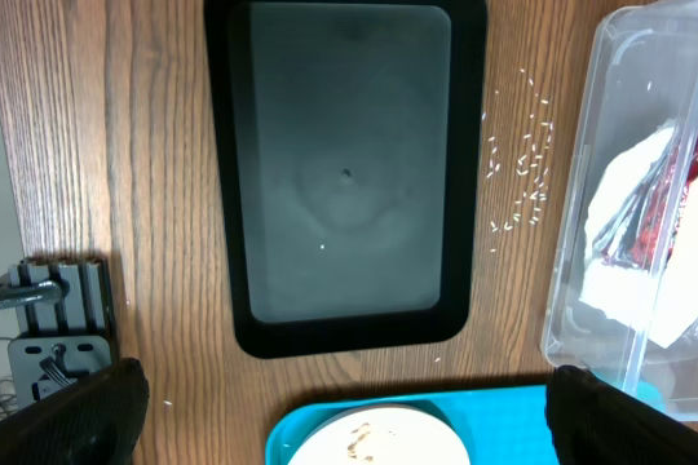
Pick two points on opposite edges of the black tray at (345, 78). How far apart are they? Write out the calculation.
Actual size ~ 20.6 cm
Edge pixels: (221, 178), (476, 178)
Apparent size = 476 - 221 = 255 px
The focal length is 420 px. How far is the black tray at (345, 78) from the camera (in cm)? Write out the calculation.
Distance from the camera = focal length * actual size / apparent size = 420 * 20.6 / 255 = 33.9 cm
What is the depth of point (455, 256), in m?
0.37
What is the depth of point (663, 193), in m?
0.33
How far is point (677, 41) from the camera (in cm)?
34.4
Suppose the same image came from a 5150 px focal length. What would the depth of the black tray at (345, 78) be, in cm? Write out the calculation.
Distance from the camera = focal length * actual size / apparent size = 5150 * 20.6 / 255 = 416.0 cm
